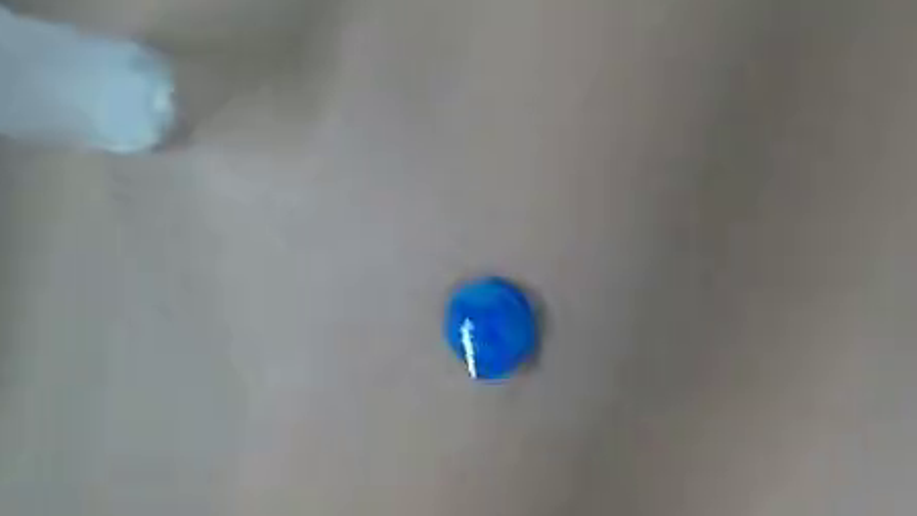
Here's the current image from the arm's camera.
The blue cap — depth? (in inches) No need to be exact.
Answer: 20
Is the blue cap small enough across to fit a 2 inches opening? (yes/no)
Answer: no
